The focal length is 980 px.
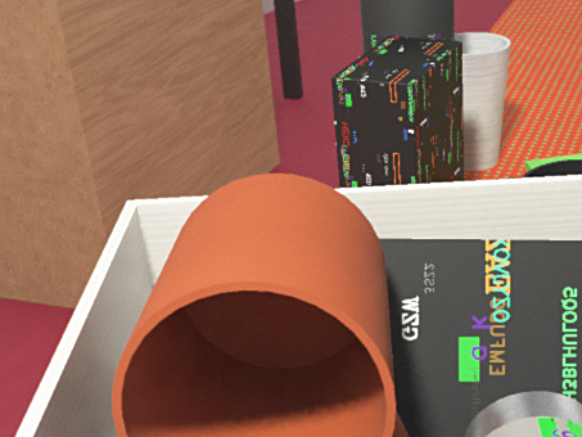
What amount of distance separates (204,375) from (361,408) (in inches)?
2.91

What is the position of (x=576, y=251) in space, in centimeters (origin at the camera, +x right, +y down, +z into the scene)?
(13.2, 1.5, 44.5)

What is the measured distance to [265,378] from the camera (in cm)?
42.1

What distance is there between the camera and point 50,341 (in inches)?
81.81

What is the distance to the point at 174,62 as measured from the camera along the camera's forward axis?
2227 millimetres

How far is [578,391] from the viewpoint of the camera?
0.44 meters

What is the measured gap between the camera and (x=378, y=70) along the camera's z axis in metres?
0.68

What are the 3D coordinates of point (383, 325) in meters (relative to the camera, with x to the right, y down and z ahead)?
(0.031, 0.037, 0.332)

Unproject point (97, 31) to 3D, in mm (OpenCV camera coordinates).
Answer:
(-374, -362, 1954)

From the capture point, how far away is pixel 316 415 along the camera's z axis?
38.5 cm

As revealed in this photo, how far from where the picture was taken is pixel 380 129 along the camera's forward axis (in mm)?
671

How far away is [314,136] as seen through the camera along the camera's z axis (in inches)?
116.71

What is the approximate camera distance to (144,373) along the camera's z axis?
1.152 ft
